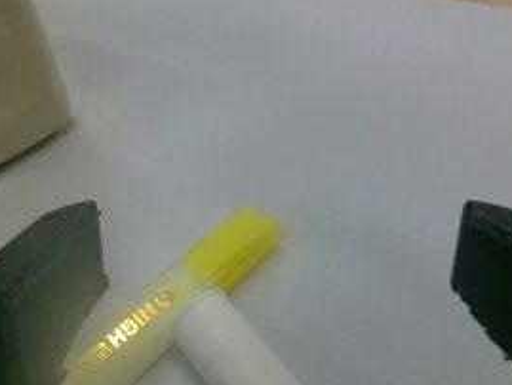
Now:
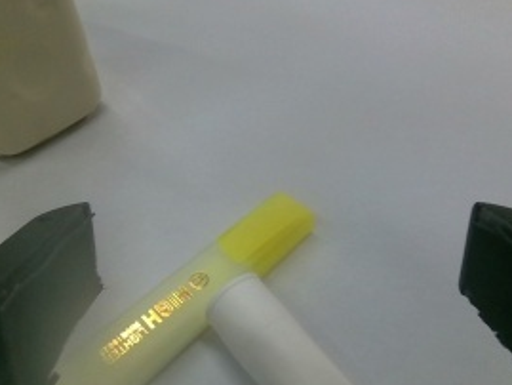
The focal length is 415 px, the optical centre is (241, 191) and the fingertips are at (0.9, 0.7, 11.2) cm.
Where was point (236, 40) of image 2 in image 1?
[210, 53]
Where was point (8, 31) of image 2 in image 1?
out of view
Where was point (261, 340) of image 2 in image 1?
[224, 356]
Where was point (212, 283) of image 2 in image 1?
[177, 299]
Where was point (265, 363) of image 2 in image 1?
[227, 379]
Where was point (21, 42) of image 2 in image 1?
out of view
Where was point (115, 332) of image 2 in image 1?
[81, 351]
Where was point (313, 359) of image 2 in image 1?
[274, 374]
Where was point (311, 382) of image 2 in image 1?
out of view
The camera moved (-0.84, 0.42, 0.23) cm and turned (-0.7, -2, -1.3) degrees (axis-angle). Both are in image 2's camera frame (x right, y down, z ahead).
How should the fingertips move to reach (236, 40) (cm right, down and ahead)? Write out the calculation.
Match in image 1: (210, 53)
Lens distortion: small, but the parallax is too slight for a reliable depth
Depth by eye: about 31.4 cm
Right of the camera = (x - centre x) * depth / focal length = (236 - 241) * 31.4 / 415 = -0.4 cm
Down from the camera = (y - centre y) * depth / focal length = (40 - 191) * 31.4 / 415 = -11.4 cm
From the fingertips = (right, down, depth) - fingertips = (-0.4, -11.4, 31.4) - (0.9, 0.7, 11.2) = (-1.3, -12.1, 20.2) cm
Would the fingertips close on that exact spot? no
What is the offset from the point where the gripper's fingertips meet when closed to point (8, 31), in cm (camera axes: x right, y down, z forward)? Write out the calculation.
Match in image 1: out of view, so can't triangulate
Depth by eye: about 19.2 cm
Right of the camera: about -10.9 cm
Down from the camera: about -7.5 cm
From the fingertips = (right, down, depth) - fingertips = (-10.9, -7.5, 19.2) - (0.9, 0.7, 11.2) = (-11.8, -8.2, 8.0) cm
Would the fingertips close on that exact spot? no
